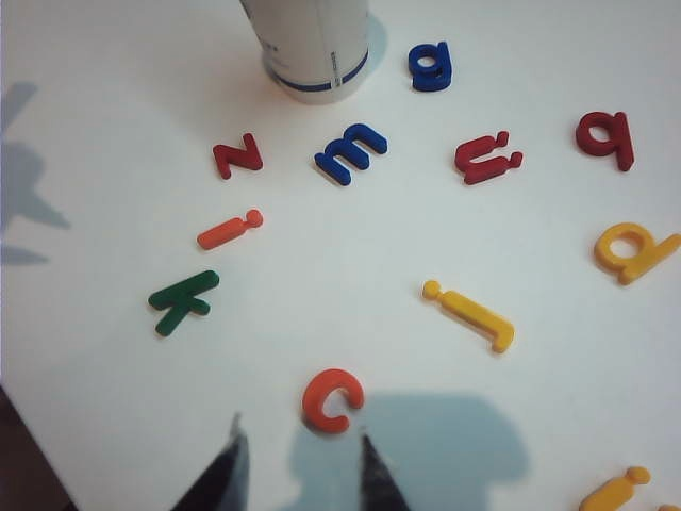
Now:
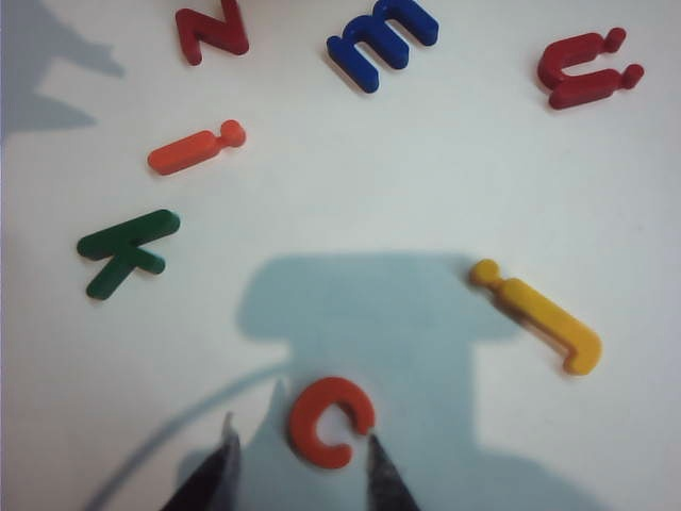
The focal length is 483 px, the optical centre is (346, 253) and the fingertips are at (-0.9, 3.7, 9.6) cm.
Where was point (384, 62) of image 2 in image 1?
[353, 166]
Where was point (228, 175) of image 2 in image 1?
[252, 245]
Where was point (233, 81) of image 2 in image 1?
[253, 187]
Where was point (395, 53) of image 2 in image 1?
[360, 160]
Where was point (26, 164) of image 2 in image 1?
[108, 250]
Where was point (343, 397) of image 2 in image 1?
[340, 382]
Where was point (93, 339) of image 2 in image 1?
[160, 363]
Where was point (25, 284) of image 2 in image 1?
[109, 330]
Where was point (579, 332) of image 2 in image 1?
[498, 322]
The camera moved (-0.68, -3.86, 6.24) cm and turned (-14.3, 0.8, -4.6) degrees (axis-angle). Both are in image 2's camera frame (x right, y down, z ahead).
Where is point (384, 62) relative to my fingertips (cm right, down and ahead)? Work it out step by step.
In image 1: (353, 166)
Lens distortion: small
Corrected for the turn = (353, 166) rotated by (14.3, -0.8, 4.6) degrees = (359, 34)
Disparity in y = 34 - 62 = -28 px
Pixels from centre = 34 - 253 = -219 px
Depth = (focal length * move down - pixels from centre * move ahead) / disparity = (483 * (-3.86) - (-219) * 6.24) / (-28) = (-1864.38 - (-1366.56)) / (-28) = -497.82 / (-28) = 17.8 cm
Right of the camera = (x - centre x) * depth / focal length = (384 - 346) * 17.8 / 483 = 1.4 cm
Down from the camera = (y - centre y) * depth / focal length = (62 - 253) * 17.8 / 483 = -7.0 cm
Offset = (right, down, depth) - fingertips = (1.4, -7.0, 17.8) - (-0.9, 3.7, 9.6) = (2.3, -10.7, 8.2) cm
Would closing now pinch that exact spot? no
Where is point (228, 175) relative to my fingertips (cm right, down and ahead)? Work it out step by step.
In image 1: (252, 245)
Lens distortion: small
Corrected for the turn = (252, 245) rotated by (14.3, -0.8, 4.6) degrees = (247, 113)
Disparity in y = 113 - 175 = -62 px
Pixels from centre = 113 - 253 = -140 px
Depth = (focal length * move down - pixels from centre * move ahead) / disparity = (483 * (-3.86) - (-140) * 6.24) / (-62) = (-1864.38 - (-873.6)) / (-62) = -990.78 / (-62) = 16.0 cm
Right of the camera = (x - centre x) * depth / focal length = (228 - 346) * 16.0 / 483 = -3.9 cm
Down from the camera = (y - centre y) * depth / focal length = (175 - 253) * 16.0 / 483 = -2.6 cm
Offset = (right, down, depth) - fingertips = (-3.9, -2.6, 16.0) - (-0.9, 3.7, 9.6) = (-3.0, -6.3, 6.4) cm
Would closing now pinch that exact spot? no
